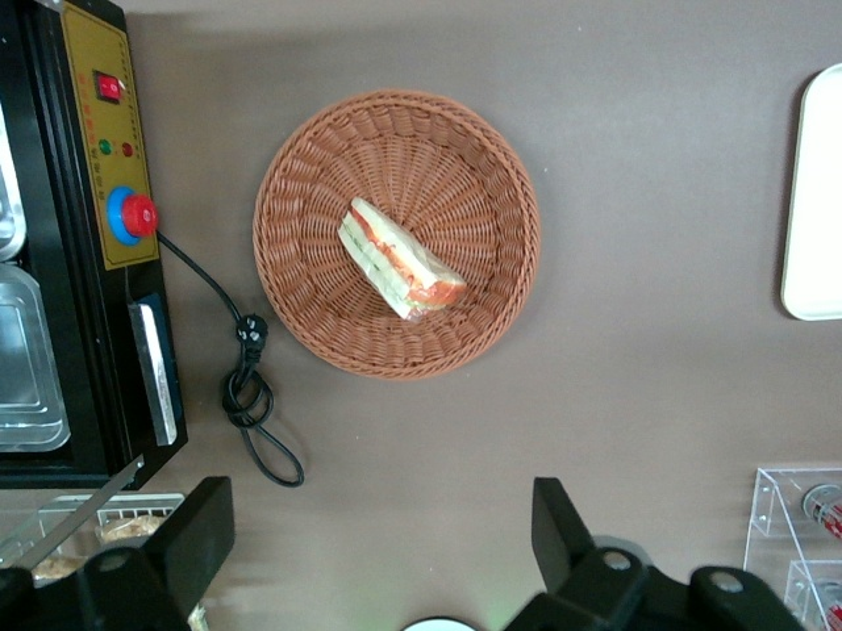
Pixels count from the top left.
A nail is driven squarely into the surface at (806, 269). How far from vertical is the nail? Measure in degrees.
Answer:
1
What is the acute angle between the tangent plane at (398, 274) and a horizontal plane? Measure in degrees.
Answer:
46
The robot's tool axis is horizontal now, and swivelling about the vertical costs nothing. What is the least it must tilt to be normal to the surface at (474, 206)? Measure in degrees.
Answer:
85
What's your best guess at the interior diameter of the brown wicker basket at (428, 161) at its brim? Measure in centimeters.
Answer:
27
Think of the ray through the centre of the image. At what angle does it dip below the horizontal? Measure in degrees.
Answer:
76
